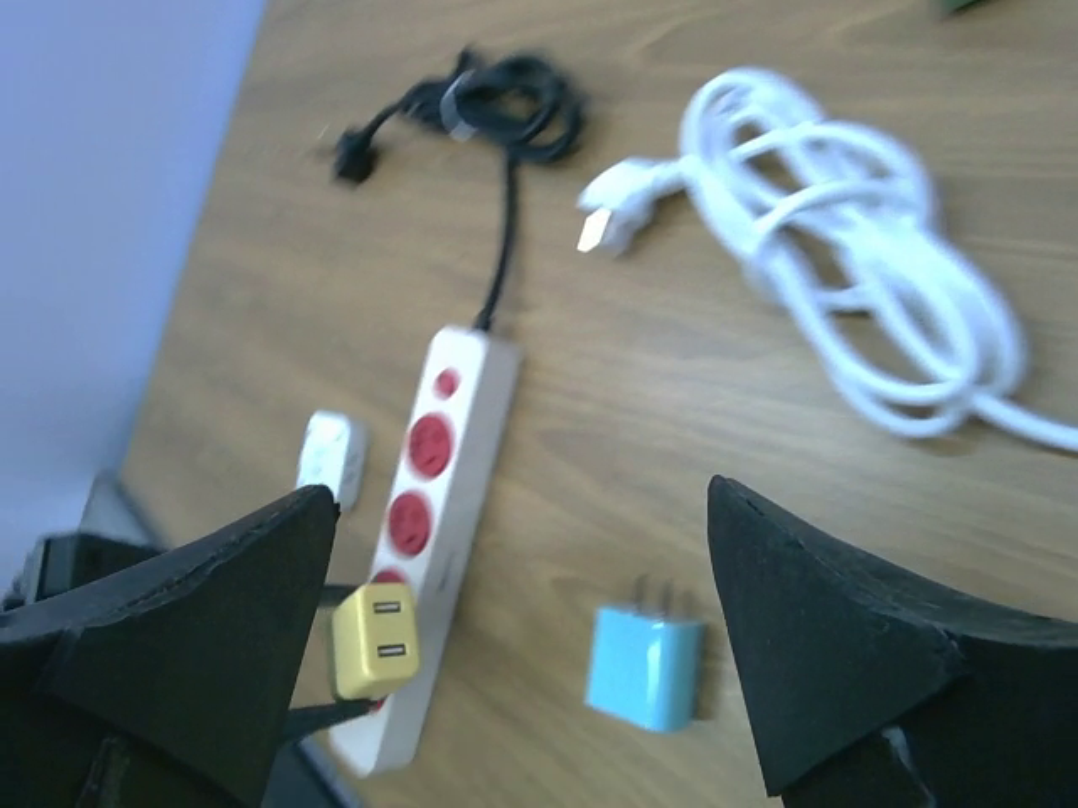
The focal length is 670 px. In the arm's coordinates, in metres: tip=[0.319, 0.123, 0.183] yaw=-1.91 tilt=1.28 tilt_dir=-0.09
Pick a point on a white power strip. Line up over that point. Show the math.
White power strip: pixel (469, 371)
Where the gripper would land: (779, 549)
Gap right in the image ≈ -0.145 m
Gap up in the image ≈ 0.102 m
Image right, in the arm's axes = (cos(yaw), sin(yaw)) = (cos(-1.91), sin(-1.91)) = (-0.333, -0.943)
Image up, in the arm's axes = (-sin(yaw), cos(yaw)) = (0.943, -0.333)
Move = gap right * image right + gap up * image up = -0.145 * (-0.333, -0.943) + 0.102 * (0.943, -0.333) = (0.144, 0.103) m
New position = tip + move = (0.319, 0.123) + (0.144, 0.103) = (0.463, 0.226) m
Distance to move = sqrt(0.144^2 + 0.103^2) = 0.177 m
Already lined up (within 0.02 m)? 0.177 >= 0.02, so no
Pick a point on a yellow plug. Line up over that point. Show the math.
Yellow plug: pixel (376, 638)
Where the gripper would land: (779, 549)
Gap right in the image ≈ -0.142 m
Gap up in the image ≈ -0.033 m
Image right, in the arm's axes = (cos(yaw), sin(yaw)) = (cos(-1.91), sin(-1.91)) = (-0.333, -0.943)
Image up, in the arm's axes = (-sin(yaw), cos(yaw)) = (0.943, -0.333)
Move = gap right * image right + gap up * image up = -0.142 * (-0.333, -0.943) + (-0.033) * (0.943, -0.333) = (0.016, 0.145) m
New position = tip + move = (0.319, 0.123) + (0.016, 0.145) = (0.335, 0.268) m
Distance to move = sqrt(0.016^2 + 0.145^2) = 0.146 m
Already lined up (within 0.02 m)? 0.146 >= 0.02, so no
